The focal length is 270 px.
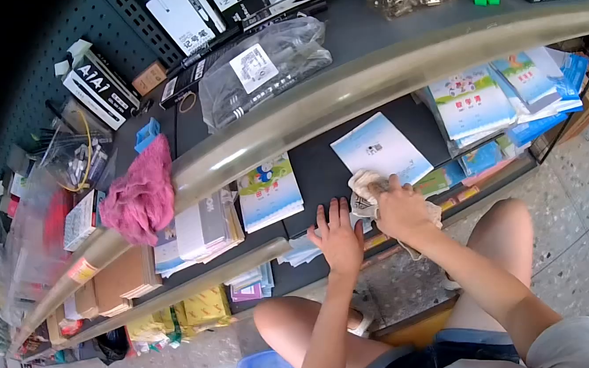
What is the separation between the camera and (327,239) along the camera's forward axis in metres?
0.502

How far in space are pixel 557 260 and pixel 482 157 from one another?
616 mm

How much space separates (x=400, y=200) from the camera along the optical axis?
16.30 inches

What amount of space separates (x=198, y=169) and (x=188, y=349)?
1318mm

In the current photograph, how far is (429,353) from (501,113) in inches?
21.10

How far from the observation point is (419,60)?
0.228 metres

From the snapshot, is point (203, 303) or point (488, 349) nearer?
point (488, 349)

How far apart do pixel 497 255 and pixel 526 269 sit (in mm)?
77

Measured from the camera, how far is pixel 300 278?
3.132ft

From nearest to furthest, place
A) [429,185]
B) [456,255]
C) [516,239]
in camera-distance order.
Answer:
1. [456,255]
2. [516,239]
3. [429,185]

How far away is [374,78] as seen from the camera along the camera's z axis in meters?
0.239

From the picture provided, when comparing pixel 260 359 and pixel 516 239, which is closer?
pixel 516 239

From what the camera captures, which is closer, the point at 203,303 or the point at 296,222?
the point at 296,222

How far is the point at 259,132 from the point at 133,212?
0.550 ft

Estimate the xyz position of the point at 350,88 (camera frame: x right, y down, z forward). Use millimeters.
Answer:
(50, -92, 244)

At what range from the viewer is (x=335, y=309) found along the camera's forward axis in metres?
0.424

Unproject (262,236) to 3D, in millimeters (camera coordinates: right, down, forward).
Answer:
(-71, 114, 588)

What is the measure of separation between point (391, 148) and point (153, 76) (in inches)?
19.53

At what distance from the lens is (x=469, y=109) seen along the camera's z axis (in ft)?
1.515

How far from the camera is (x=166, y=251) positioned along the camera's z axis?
659 mm

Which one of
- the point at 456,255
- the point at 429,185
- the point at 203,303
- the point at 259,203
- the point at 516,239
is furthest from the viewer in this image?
the point at 203,303

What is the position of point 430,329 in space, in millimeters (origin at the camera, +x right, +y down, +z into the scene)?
(310, 350, 520)

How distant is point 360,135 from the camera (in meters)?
0.590
